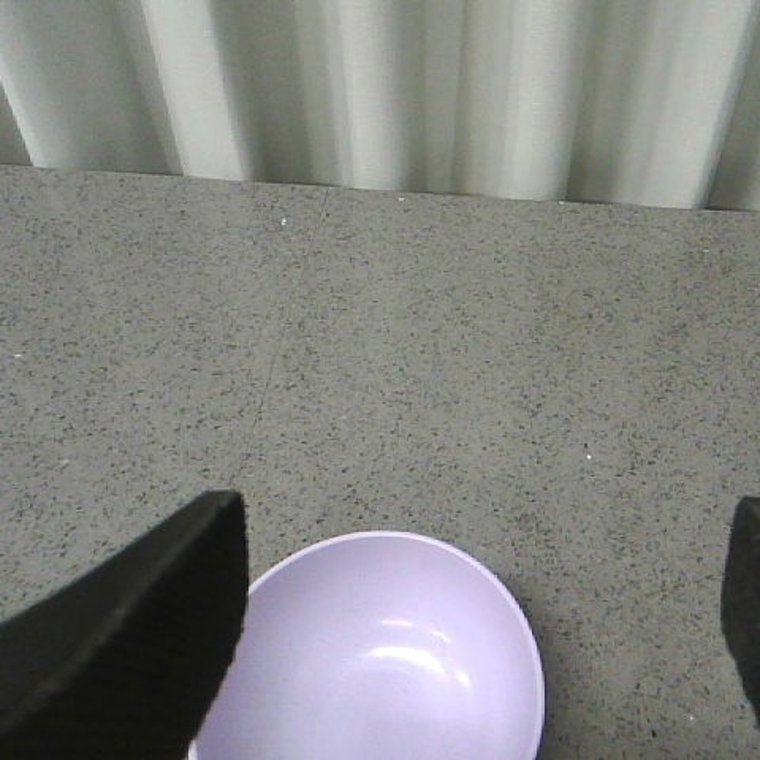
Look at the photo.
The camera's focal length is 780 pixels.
Input: Operator question: how far should I jog the arm left/right and up/down to center on the bowl?
Output: Left by 4.6 cm, then down by 18.3 cm.
Input: Suppose you drive the end effector forward by 11 cm. Would you still come up short of the bowl? (yes/no)
Output: Yes.
